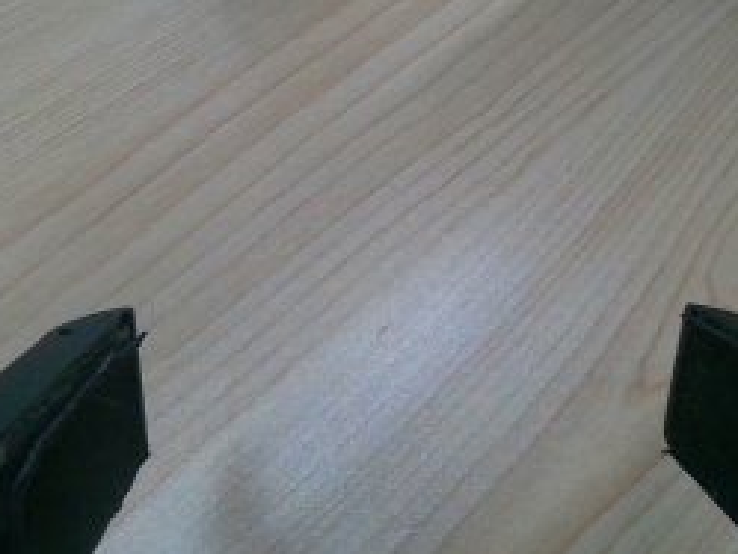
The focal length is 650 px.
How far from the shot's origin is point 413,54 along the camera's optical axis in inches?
7.36

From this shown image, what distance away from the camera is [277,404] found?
0.14 metres

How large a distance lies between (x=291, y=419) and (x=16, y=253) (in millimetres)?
83

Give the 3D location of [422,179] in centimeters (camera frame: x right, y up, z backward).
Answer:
(1.3, 2.5, -16.9)

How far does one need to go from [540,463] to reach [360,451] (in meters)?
0.04

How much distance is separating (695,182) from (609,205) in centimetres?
2.4

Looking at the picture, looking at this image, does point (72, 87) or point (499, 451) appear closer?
point (499, 451)

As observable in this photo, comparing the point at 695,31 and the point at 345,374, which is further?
the point at 695,31

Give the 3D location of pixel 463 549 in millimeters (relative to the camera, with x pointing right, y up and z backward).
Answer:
(19, -56, -130)

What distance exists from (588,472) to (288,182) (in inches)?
3.91

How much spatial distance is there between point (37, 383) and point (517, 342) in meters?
0.11

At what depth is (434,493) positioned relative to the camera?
0.441 ft

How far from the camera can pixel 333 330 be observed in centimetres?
15.0

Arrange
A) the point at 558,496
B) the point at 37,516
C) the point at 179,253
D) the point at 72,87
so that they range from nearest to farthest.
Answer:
the point at 37,516
the point at 558,496
the point at 179,253
the point at 72,87

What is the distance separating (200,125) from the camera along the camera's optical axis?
0.578 feet

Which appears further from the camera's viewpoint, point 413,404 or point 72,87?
point 72,87

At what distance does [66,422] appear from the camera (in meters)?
0.07

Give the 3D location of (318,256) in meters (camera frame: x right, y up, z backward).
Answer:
(-0.013, 0.005, -0.159)

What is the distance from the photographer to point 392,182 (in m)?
0.17

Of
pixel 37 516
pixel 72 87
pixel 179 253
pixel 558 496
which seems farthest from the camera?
pixel 72 87

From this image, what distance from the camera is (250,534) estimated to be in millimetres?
130

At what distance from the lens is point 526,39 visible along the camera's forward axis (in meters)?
0.19

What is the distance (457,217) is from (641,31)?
0.273 feet
